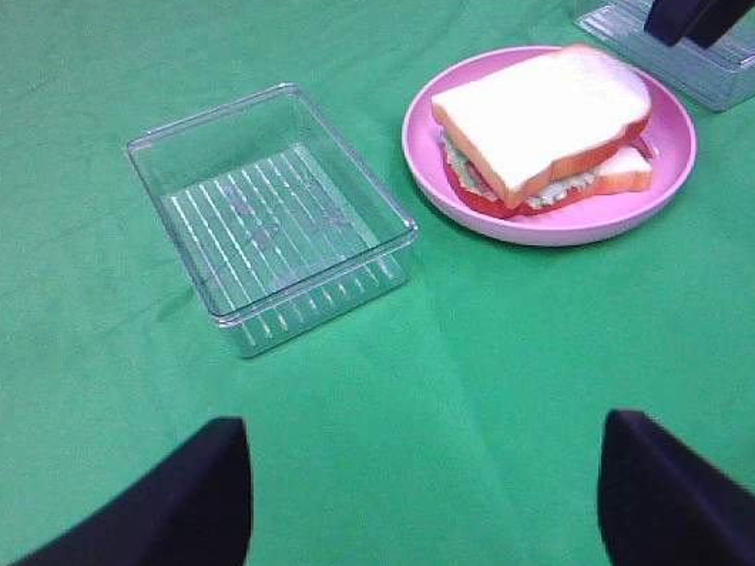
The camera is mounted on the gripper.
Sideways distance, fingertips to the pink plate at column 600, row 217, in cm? 13 cm to the right, more or less.
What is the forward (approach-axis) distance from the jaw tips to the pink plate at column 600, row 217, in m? 0.37 m forward.
